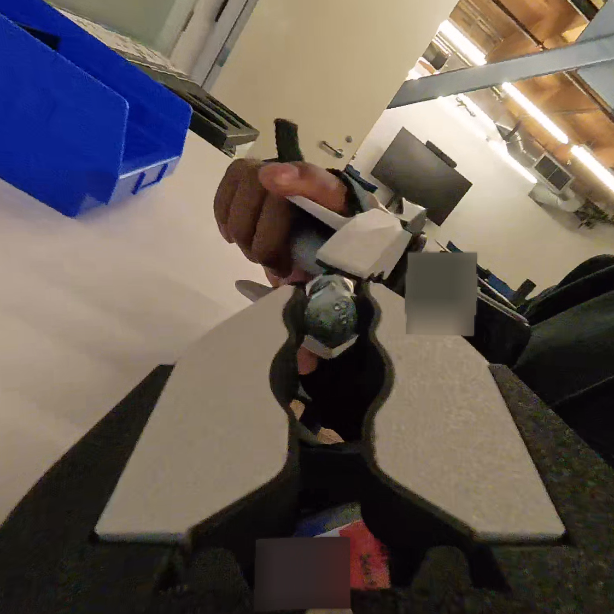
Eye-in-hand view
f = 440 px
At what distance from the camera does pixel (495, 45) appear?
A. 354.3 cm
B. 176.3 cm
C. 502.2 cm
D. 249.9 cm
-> C
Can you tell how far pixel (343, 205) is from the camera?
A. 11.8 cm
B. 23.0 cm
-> B
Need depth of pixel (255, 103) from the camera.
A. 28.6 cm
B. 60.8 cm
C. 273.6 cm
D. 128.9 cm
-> C
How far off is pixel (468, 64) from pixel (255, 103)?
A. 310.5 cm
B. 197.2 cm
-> A
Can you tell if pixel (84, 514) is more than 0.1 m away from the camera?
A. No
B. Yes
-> A
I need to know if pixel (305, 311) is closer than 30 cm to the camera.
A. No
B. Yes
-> B
